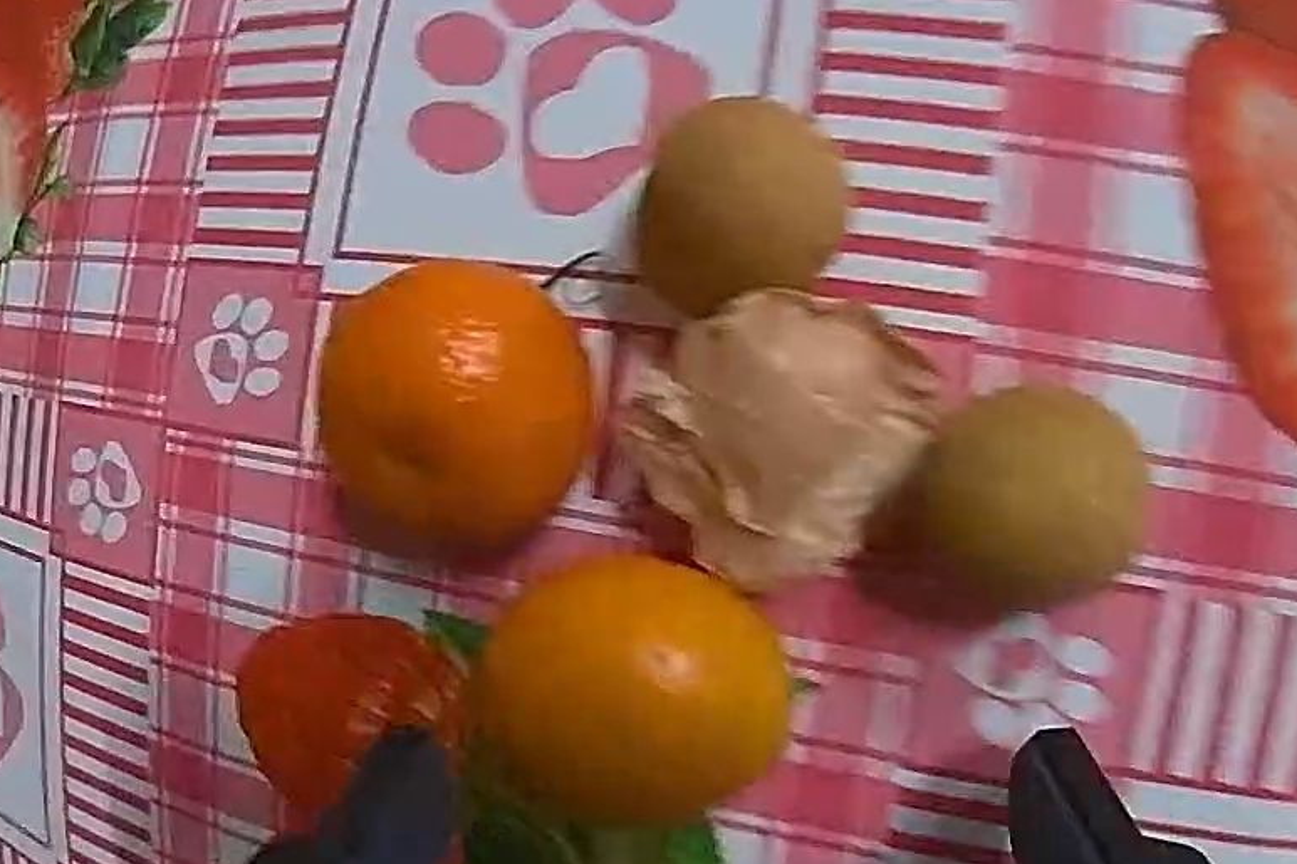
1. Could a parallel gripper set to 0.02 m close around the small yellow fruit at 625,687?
No.
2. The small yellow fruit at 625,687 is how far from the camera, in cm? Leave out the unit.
10.2
